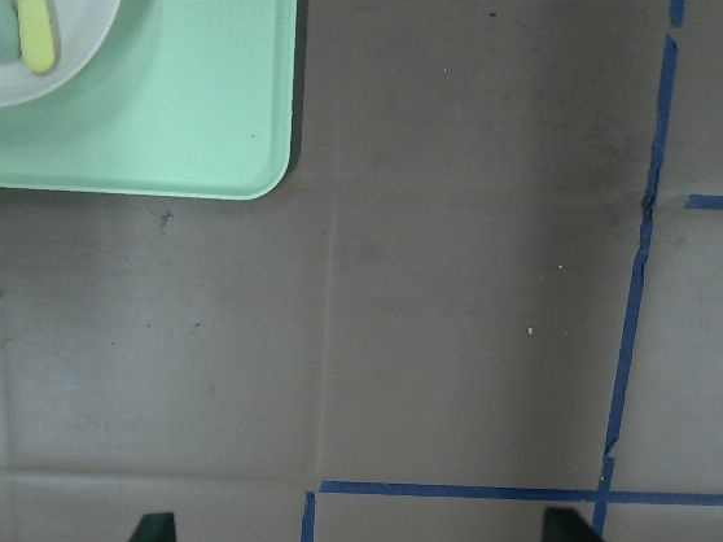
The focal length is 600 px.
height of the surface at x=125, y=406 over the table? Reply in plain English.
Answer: Relative to the table, the height of the surface at x=125, y=406 is 0 mm.
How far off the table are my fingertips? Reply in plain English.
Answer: To bring its tips level with the table, the hand must descend 295 mm.
